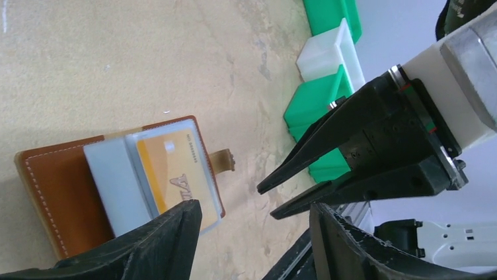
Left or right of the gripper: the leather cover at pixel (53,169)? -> left
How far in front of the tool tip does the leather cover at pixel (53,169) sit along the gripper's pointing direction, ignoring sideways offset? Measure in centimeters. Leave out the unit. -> 1.4
